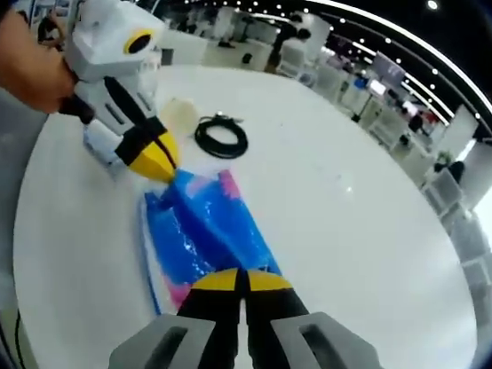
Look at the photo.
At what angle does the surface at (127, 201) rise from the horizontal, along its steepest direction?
0 degrees

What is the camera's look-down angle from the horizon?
44 degrees

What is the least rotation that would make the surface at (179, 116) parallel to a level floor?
82 degrees

